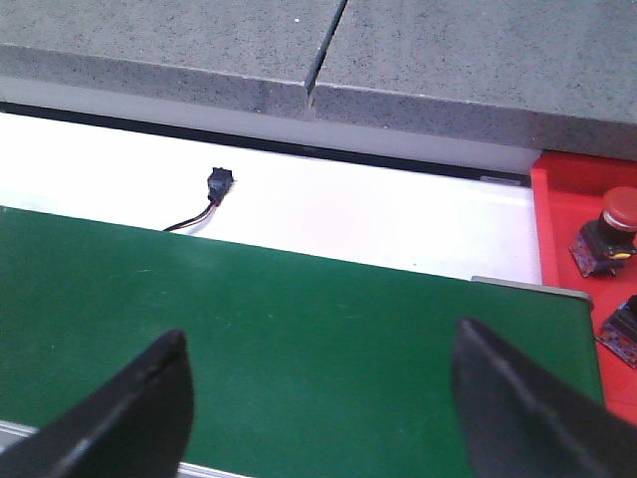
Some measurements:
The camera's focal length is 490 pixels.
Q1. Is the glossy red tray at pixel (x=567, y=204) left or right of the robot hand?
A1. right

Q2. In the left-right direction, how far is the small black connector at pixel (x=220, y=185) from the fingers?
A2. left: 97 mm

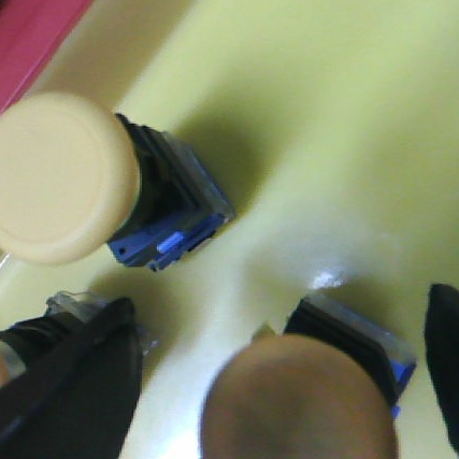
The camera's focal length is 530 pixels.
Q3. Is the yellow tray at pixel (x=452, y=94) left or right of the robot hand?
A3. right

